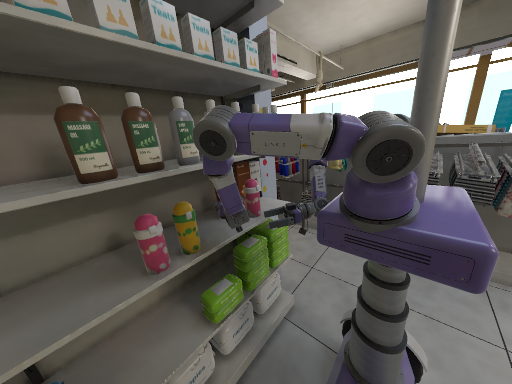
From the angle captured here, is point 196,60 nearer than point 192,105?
Yes

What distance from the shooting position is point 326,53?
145.41 inches

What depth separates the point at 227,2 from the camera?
31.48 inches

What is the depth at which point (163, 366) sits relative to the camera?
0.682 meters

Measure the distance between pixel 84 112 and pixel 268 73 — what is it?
0.744 m

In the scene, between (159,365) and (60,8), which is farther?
(159,365)

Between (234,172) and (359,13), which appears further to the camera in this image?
(359,13)

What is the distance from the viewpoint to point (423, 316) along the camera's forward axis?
1.220m

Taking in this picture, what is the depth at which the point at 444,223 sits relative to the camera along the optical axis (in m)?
0.362

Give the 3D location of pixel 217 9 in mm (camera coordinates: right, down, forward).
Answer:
(-176, -836, 837)

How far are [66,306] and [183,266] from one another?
1.025ft

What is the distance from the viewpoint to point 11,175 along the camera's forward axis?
562 millimetres

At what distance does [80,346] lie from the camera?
0.744m

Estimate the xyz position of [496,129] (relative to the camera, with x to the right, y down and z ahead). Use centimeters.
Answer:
(202.9, -52.7, 154.2)

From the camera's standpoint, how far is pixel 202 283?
106.1cm

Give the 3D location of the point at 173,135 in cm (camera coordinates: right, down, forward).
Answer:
(-27.2, -18.6, 60.2)

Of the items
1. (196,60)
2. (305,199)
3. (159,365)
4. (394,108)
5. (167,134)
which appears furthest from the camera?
(394,108)

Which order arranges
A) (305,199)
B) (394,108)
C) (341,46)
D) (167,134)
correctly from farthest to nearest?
(394,108), (341,46), (305,199), (167,134)

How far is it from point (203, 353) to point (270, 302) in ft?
1.671

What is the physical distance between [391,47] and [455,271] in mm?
4264

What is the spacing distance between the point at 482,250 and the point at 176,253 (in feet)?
2.646

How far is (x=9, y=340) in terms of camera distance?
0.433 meters

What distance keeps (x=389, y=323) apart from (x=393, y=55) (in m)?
4.200
